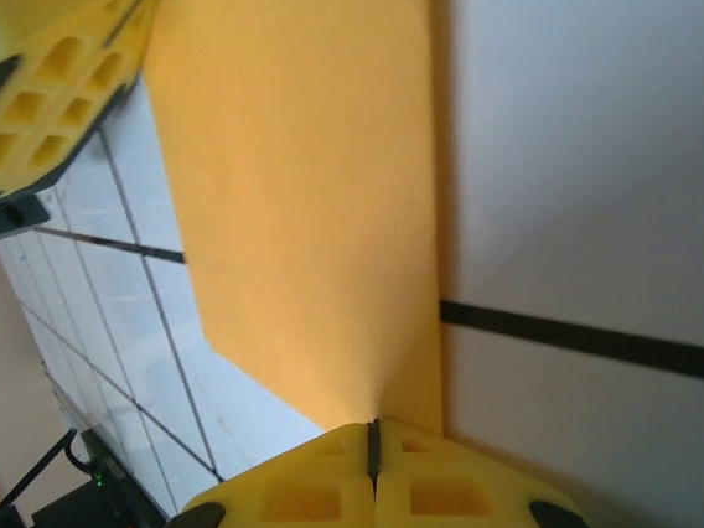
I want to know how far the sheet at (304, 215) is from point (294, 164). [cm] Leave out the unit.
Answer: 1.0
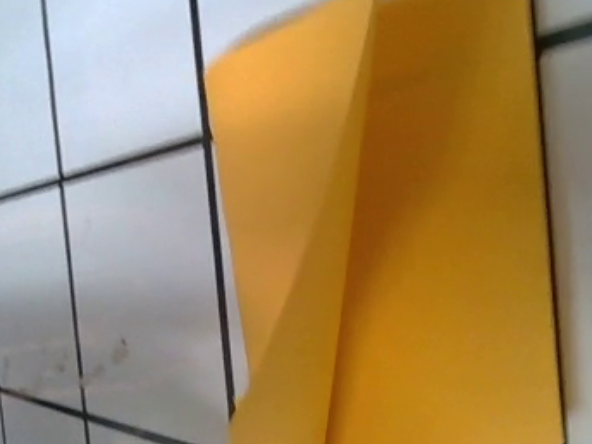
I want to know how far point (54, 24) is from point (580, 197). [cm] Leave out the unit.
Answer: 22.0
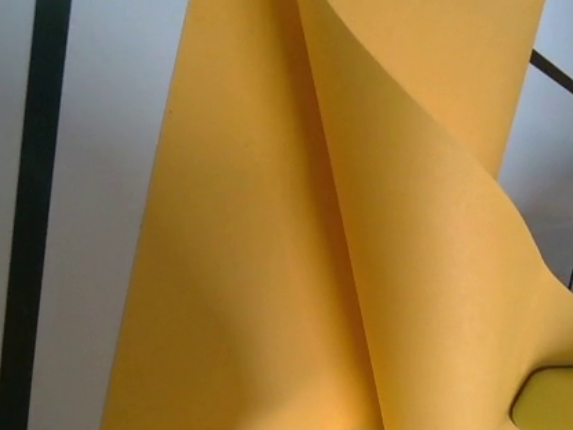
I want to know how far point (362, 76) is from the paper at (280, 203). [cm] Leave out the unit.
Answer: 2.6
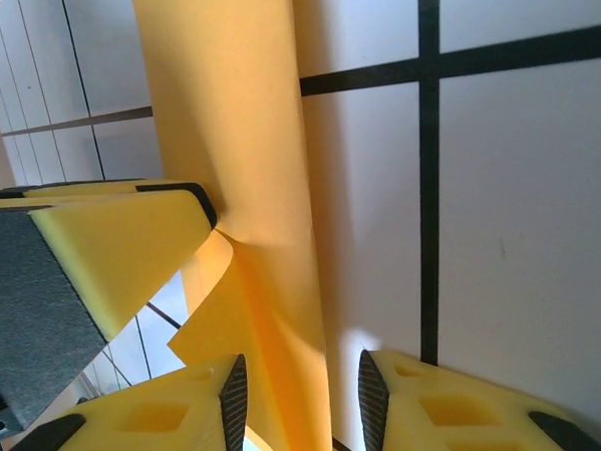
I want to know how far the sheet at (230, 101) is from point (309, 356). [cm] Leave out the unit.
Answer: 7.2
